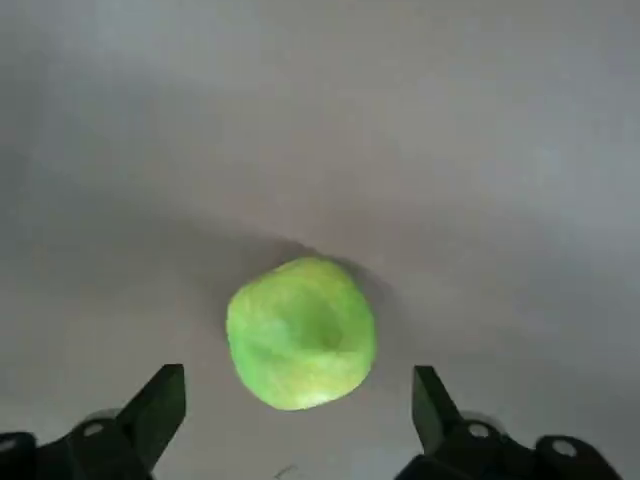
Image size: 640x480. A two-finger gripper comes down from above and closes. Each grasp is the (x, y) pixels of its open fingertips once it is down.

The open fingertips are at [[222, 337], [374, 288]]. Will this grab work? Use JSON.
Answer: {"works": true}

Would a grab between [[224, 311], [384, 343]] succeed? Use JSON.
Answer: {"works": true}

